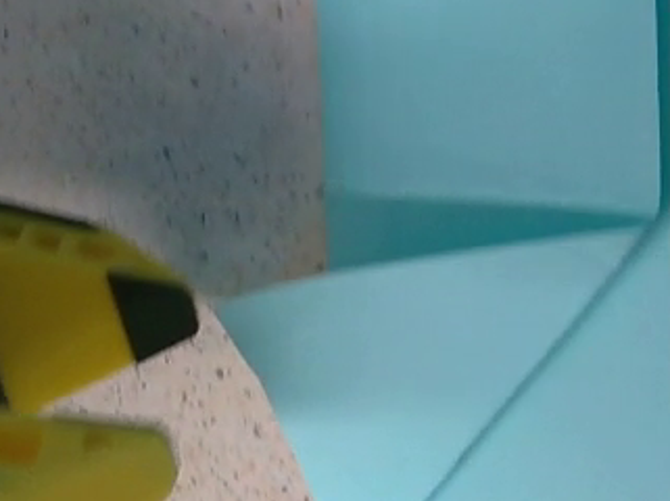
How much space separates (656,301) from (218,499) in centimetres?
16.6

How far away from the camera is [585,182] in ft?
0.53

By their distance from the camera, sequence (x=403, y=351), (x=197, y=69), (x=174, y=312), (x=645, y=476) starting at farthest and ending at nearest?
(x=197, y=69) > (x=174, y=312) > (x=403, y=351) > (x=645, y=476)

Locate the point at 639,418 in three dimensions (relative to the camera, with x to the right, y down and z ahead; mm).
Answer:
(60, 33, 153)

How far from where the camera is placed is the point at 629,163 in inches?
6.08

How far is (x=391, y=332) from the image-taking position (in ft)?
0.67

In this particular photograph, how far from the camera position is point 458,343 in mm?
188

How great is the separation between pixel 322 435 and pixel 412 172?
0.08 metres

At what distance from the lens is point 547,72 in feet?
0.55

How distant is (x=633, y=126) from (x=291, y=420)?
0.13 m

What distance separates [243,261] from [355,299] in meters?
0.05

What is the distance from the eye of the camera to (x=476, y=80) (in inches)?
7.18

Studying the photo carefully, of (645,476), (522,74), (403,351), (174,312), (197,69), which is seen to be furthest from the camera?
(197,69)

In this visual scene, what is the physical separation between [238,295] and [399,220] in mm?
71

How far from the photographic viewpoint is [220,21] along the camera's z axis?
25.4 centimetres

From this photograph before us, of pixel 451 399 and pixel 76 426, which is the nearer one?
pixel 76 426

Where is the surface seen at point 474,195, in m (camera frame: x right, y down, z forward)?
(0.032, -0.012, 0.183)

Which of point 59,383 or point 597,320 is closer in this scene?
point 597,320

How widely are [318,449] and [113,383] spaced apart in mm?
116

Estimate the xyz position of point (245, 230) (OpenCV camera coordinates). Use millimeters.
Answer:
(-26, -5, 248)

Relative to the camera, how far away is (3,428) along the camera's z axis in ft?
0.51

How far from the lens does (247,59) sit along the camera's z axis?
245 mm

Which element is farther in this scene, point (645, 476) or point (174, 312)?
point (174, 312)
